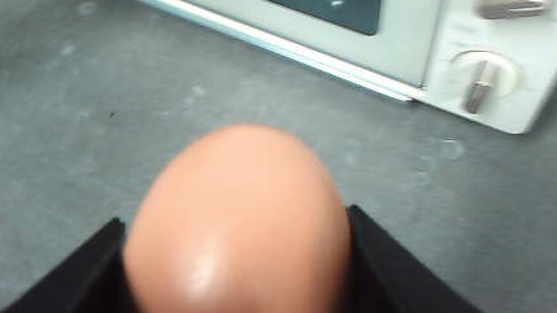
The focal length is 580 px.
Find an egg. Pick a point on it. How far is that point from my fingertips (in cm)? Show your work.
Where the fingertips would meet: at (235, 231), depth ≈ 12.3 cm
Egg: at (236, 255), depth ≈ 8.9 cm
Forward = object depth - fingertip depth = 8.9 - 12.3 = -3.4 cm
Right of the fingertips ≈ 0.0 cm
Down from the fingertips ≈ -0.4 cm
Distance = sqrt(forward^2 + right^2 + down^2) = sqrt((-3.4)^2 + 0.0^2 + (-0.4)^2) = 3.4 cm
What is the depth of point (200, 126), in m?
0.426
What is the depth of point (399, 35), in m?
0.349
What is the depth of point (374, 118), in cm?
41.2
